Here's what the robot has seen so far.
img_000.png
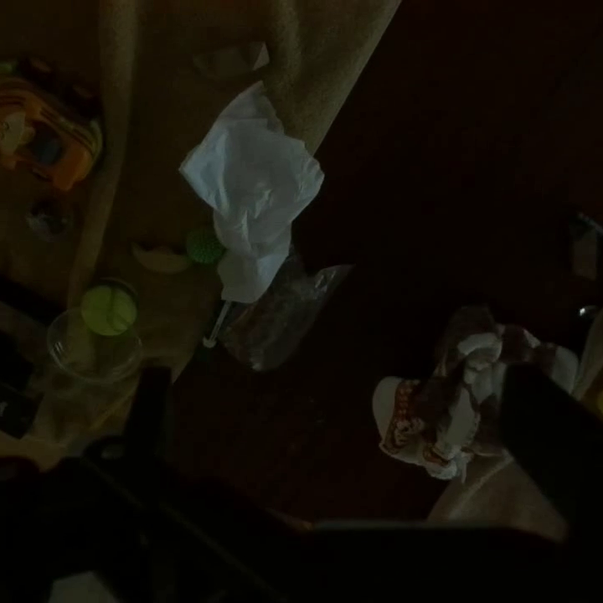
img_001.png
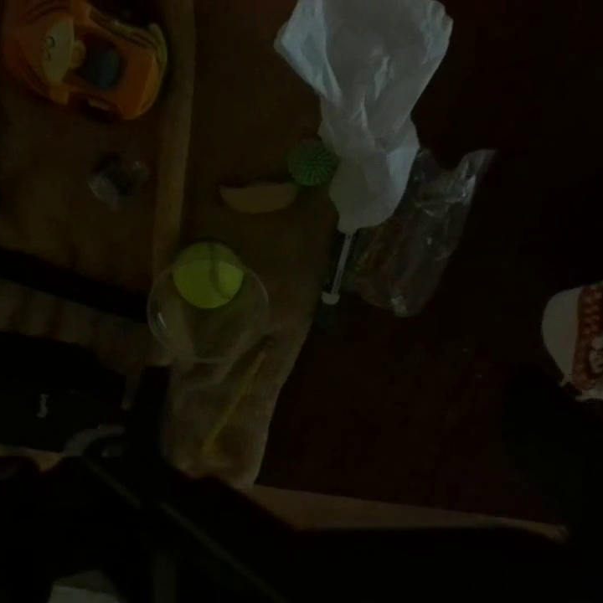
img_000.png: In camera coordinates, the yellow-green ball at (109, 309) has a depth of 25 inches.
